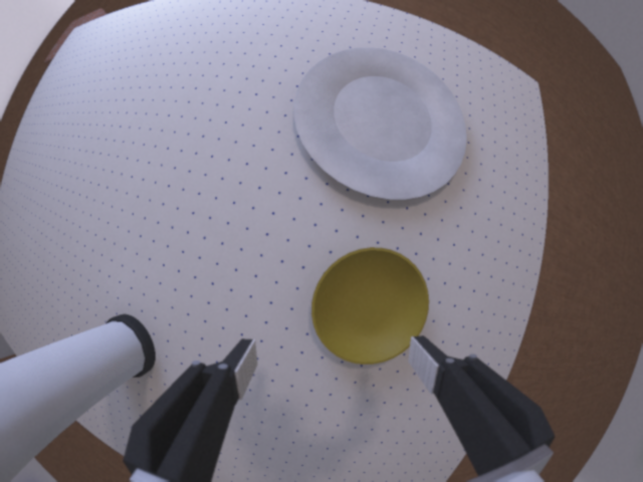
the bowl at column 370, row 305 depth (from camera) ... 27 cm
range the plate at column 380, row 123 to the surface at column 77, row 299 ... 52 cm
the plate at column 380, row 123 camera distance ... 27 cm
